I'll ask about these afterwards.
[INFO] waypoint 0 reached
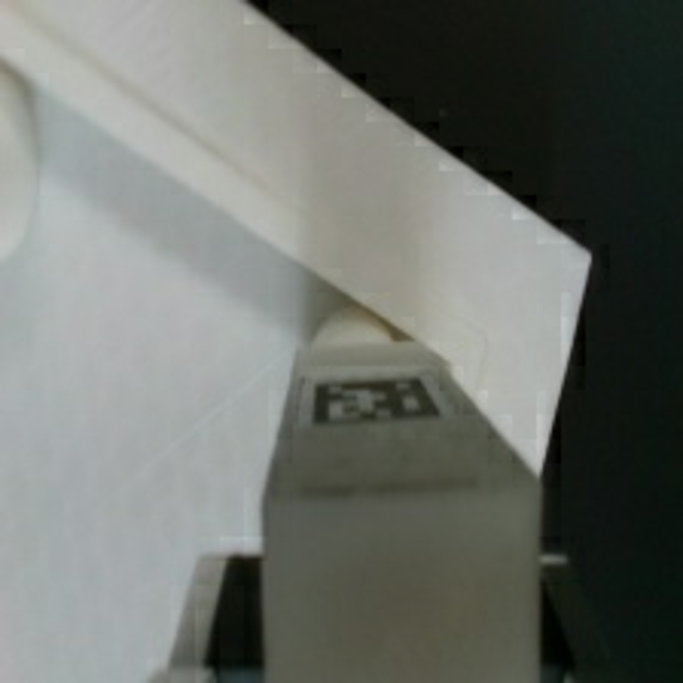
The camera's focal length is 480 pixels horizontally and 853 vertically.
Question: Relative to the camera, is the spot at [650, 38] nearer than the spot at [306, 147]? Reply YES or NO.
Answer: NO

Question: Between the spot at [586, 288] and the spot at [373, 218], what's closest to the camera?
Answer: The spot at [373, 218] sits closer.

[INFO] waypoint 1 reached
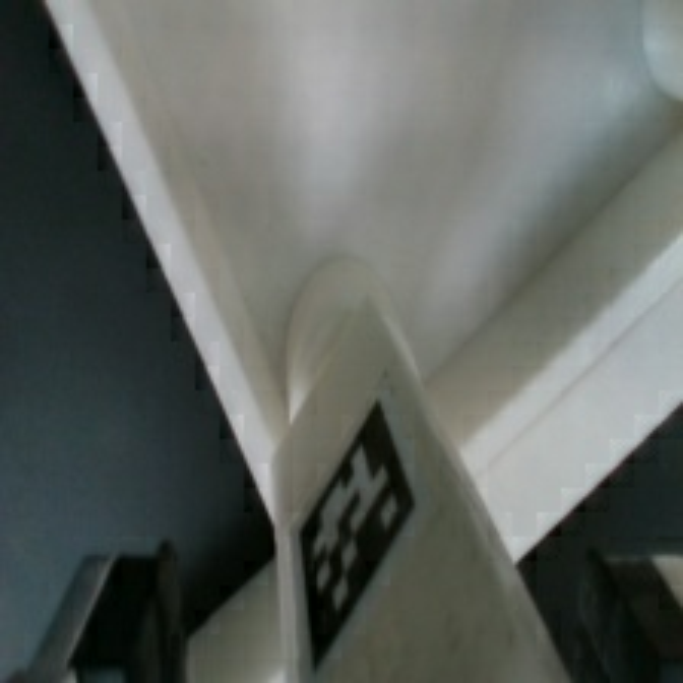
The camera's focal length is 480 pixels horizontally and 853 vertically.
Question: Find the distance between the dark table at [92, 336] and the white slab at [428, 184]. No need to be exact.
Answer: Estimated: 0.09 m.

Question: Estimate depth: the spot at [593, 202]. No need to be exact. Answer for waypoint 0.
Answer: About 0.15 m from the camera.

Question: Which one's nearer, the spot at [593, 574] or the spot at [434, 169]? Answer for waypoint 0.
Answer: The nearer one is the spot at [434, 169].

